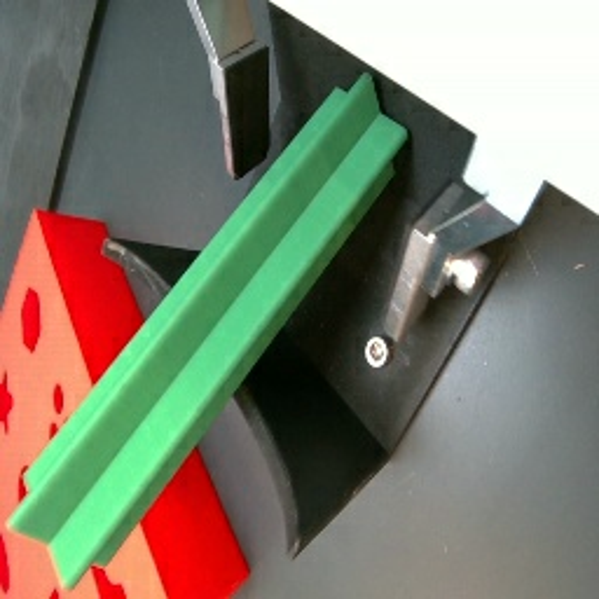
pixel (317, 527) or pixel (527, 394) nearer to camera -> pixel (317, 527)
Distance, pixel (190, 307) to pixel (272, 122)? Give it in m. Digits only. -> 0.107
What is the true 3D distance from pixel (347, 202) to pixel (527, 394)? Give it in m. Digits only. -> 0.084
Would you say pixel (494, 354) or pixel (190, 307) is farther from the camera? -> pixel (494, 354)
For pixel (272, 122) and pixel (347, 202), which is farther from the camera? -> pixel (272, 122)
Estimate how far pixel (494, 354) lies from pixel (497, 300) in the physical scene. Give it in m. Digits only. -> 0.015
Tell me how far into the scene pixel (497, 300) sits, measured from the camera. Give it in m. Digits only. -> 0.138
